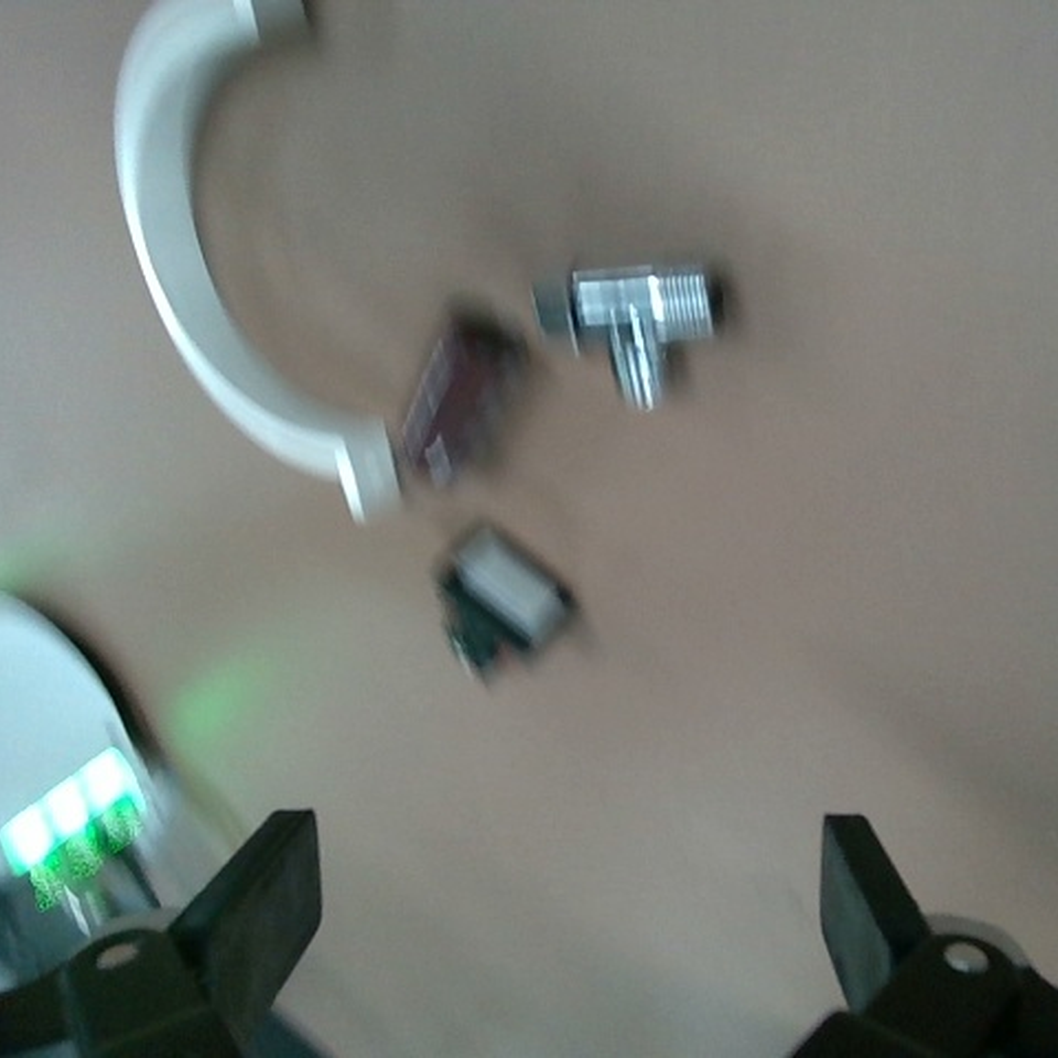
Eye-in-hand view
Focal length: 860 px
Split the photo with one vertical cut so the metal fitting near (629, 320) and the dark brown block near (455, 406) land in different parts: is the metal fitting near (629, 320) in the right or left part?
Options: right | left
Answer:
right
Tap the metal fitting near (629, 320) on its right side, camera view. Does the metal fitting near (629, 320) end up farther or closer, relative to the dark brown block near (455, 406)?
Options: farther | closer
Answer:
closer
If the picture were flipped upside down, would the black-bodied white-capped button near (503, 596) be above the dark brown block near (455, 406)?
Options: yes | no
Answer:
yes
